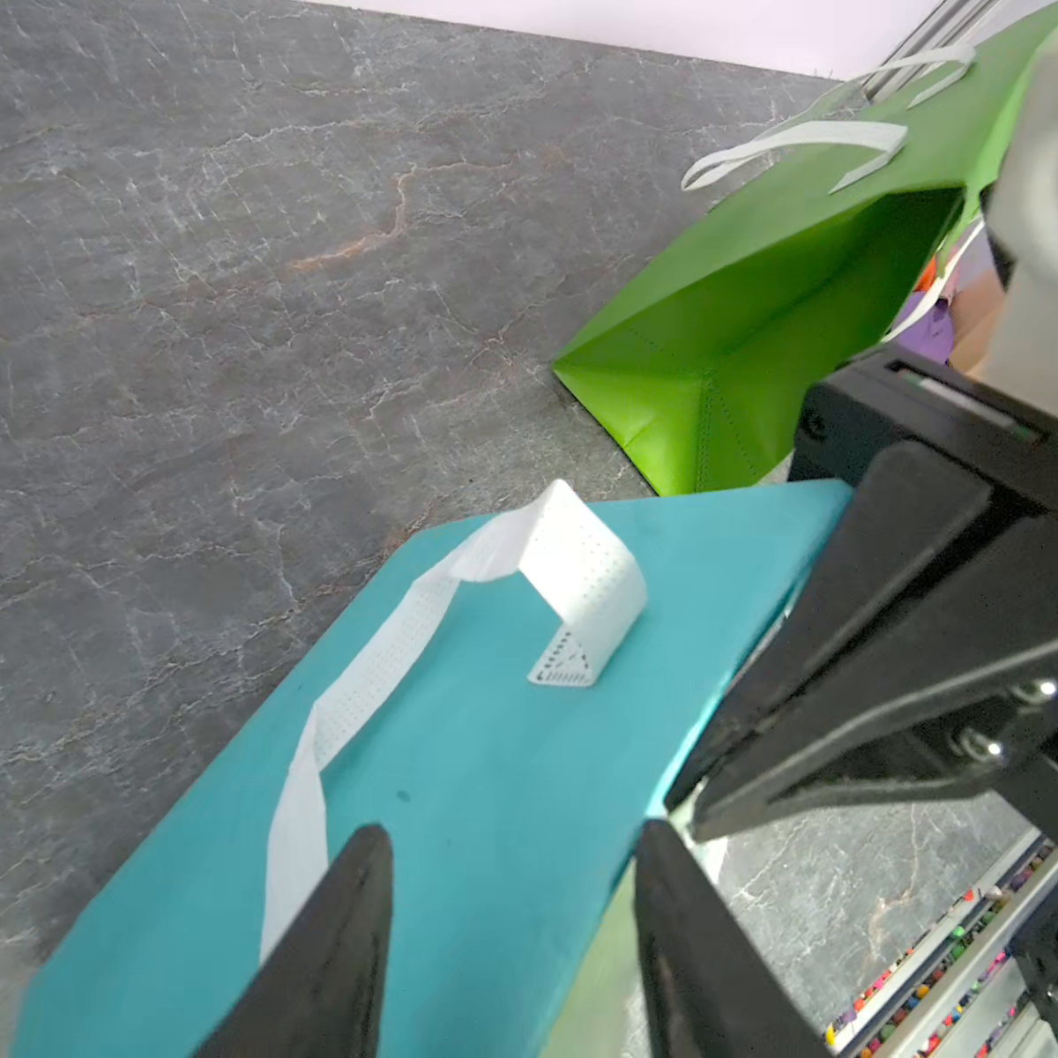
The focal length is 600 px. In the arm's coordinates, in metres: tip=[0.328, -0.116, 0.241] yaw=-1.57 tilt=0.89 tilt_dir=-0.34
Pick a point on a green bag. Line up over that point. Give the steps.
Green bag: at (773, 292)
Where the gripper would land: (446, 834)
Error right in the image: about 0.182 m
Error up in the image: about 0.222 m
Image right, in the arm's axes = (cos(yaw), sin(yaw)) = (cos(-1.57), sin(-1.57)) = (0.001, -1.000)
Image up, in the arm's axes = (-sin(yaw), cos(yaw)) = (1.000, 0.001)
Move = error right * image right + error up * image up = 0.182 * (0.001, -1.000) + 0.222 * (1.000, 0.001) = (0.222, -0.182) m
Target = tip + move = (0.328, -0.116) + (0.222, -0.182) = (0.550, -0.298) m
Distance to move = sqrt(0.222^2 + (-0.182)^2) = 0.287 m
Lined up to begin with (within 0.02 m)? 0.287 >= 0.02, so no
